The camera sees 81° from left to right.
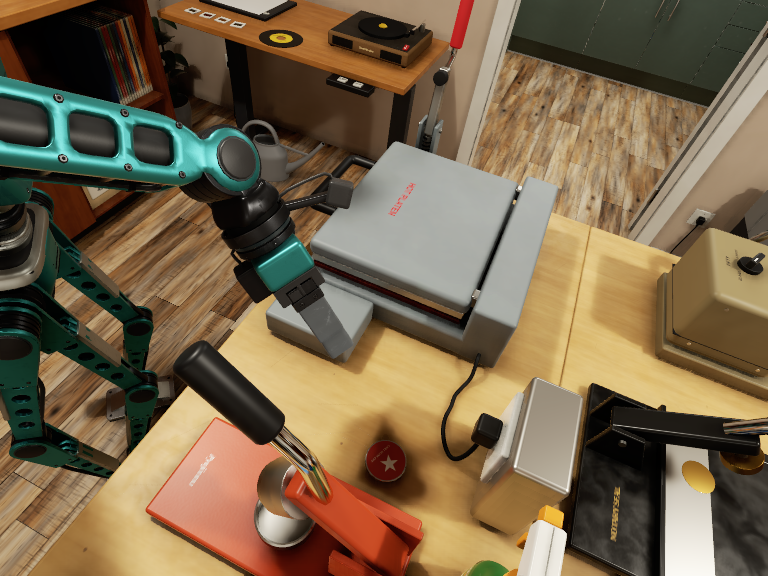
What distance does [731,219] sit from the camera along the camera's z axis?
2.055 m

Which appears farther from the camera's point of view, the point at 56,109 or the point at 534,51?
the point at 534,51

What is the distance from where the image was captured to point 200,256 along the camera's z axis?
200.0 cm

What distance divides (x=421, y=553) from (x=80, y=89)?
7.546 ft

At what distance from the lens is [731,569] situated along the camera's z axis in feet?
1.791

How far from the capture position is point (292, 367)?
68.0 cm

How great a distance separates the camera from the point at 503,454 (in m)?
0.471

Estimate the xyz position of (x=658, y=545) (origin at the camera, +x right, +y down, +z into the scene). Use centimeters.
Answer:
(33.1, 31.0, 54.4)

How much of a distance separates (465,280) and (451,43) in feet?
1.570

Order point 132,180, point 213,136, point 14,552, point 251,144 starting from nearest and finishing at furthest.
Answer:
point 132,180 → point 213,136 → point 251,144 → point 14,552

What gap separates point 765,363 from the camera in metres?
0.700

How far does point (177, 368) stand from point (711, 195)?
2398mm

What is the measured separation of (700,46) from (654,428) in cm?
396.5

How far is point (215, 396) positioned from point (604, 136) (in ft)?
11.384

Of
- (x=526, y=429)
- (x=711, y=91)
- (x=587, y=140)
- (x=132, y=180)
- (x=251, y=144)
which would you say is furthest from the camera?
(x=711, y=91)

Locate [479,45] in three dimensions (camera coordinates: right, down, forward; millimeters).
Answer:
(422, -1072, 1996)

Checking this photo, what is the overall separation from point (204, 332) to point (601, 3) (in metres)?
3.708

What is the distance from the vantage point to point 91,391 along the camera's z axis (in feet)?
5.069

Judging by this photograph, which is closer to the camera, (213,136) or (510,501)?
(213,136)

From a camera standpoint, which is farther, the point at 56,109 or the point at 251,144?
the point at 251,144

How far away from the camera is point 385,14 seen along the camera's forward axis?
207.0cm

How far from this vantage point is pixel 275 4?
2.014 meters

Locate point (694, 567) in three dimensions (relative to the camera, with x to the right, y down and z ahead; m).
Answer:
(0.373, 0.336, 0.542)
